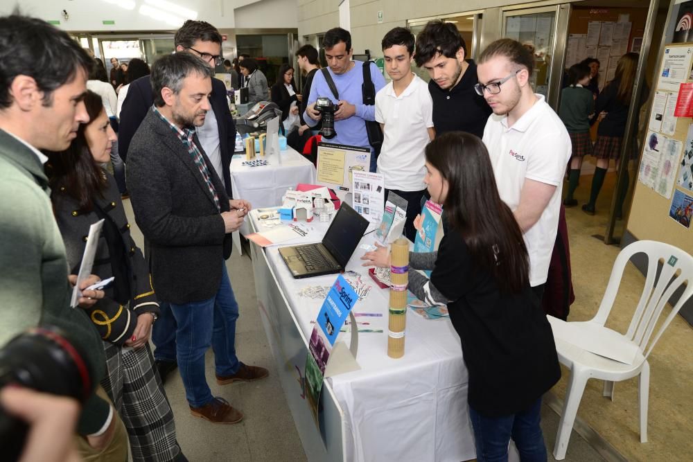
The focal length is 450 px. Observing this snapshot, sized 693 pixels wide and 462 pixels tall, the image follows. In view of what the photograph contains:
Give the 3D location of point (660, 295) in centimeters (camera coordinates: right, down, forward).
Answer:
(128, 26, 183)

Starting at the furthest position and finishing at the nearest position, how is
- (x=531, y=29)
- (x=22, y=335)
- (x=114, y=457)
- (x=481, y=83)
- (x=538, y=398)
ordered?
(x=531, y=29) → (x=481, y=83) → (x=538, y=398) → (x=114, y=457) → (x=22, y=335)

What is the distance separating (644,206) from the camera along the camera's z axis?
3.49 metres

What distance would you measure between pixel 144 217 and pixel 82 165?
32cm

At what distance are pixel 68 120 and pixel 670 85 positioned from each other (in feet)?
11.9

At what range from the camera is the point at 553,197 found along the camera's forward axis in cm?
173

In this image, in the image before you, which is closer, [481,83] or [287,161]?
[481,83]

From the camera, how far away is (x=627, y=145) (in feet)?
12.3

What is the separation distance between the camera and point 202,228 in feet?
5.52

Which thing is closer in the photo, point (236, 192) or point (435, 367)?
point (435, 367)

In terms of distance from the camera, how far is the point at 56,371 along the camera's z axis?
408mm

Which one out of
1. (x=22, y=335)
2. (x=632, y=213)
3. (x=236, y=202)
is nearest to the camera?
(x=22, y=335)

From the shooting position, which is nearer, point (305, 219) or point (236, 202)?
point (236, 202)

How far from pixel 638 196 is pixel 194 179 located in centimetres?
347

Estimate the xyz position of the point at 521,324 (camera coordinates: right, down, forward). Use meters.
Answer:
(0.51, 0.27, 1.30)

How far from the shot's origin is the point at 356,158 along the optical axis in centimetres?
254

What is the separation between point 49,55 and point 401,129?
6.57 ft

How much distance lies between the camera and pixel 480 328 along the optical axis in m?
1.28

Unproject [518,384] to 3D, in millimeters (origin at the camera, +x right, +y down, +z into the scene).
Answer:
(498, 445, 1298)

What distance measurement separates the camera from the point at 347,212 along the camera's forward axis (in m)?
1.99

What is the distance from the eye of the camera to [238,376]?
93.9 inches

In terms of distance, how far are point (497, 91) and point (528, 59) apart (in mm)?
163

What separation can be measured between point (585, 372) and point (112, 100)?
228 inches
